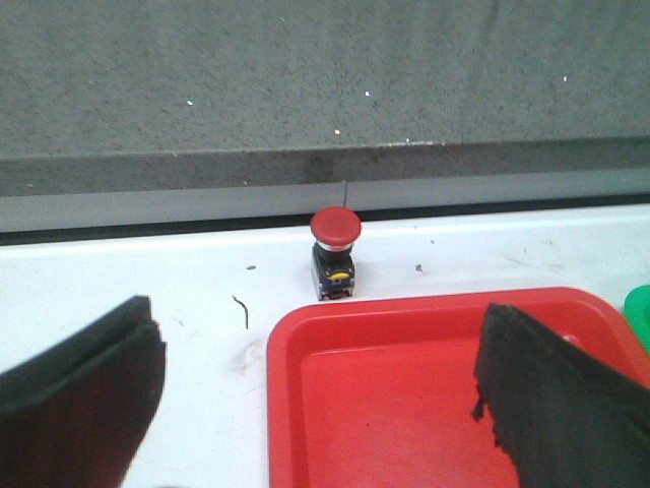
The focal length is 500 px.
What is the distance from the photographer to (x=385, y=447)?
1.077 feet

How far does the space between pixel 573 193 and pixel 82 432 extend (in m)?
0.51

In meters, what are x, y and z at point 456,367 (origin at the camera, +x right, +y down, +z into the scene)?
(0.096, 0.108, 0.369)

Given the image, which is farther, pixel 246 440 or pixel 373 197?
pixel 373 197

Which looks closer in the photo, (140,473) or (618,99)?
(140,473)

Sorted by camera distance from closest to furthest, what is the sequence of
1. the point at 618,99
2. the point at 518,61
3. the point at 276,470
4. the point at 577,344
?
the point at 276,470, the point at 577,344, the point at 618,99, the point at 518,61

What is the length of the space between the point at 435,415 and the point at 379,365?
0.167 ft

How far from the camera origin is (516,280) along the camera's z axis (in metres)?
0.43

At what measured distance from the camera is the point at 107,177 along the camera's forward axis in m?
0.40

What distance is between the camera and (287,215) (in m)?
0.48

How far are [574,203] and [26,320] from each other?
1.661ft

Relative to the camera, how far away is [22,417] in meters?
0.06

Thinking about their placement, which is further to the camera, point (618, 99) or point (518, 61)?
point (518, 61)

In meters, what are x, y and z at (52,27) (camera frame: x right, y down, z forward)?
(-0.291, -0.206, 0.535)

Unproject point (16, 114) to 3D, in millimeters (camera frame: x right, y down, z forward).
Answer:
(-259, -90, 421)

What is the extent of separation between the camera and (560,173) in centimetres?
46.9

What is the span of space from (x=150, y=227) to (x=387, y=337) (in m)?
0.24

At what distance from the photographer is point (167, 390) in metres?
0.35

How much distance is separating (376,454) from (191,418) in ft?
0.41

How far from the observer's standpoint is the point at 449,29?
56.9 centimetres

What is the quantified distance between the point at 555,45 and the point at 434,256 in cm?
29.1

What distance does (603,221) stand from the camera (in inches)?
19.30

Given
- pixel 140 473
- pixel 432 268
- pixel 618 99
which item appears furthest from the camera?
pixel 618 99
